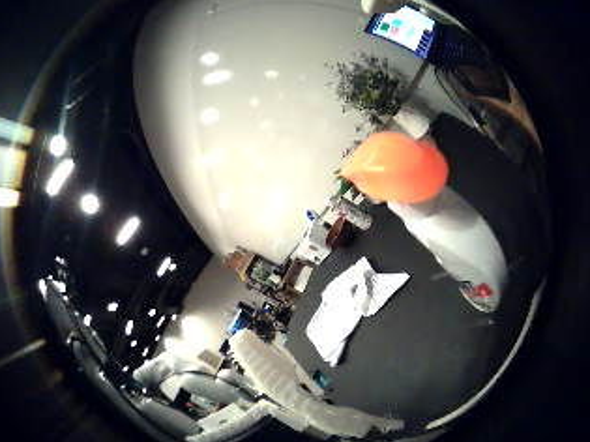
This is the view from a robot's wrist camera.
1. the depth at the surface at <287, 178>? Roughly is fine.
Around 103 cm.
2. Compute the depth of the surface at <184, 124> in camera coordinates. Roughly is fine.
Around 134 cm.
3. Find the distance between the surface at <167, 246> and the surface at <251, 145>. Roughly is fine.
Around 470 cm.
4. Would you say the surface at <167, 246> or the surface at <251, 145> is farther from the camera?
The surface at <167, 246>.
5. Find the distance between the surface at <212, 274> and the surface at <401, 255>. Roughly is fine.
Around 703 cm.
